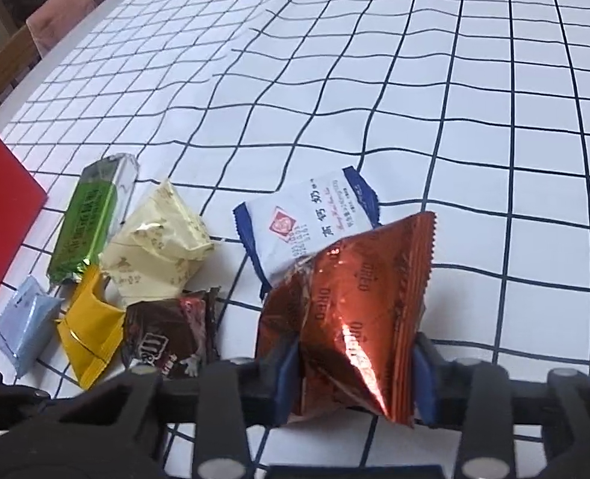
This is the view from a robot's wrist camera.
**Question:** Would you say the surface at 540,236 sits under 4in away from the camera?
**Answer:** No

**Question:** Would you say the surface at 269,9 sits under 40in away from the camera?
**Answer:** Yes

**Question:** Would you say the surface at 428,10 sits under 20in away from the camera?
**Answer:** Yes

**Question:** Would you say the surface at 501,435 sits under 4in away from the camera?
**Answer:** Yes

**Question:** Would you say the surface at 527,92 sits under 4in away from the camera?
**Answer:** No

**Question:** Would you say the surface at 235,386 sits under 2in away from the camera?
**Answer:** No

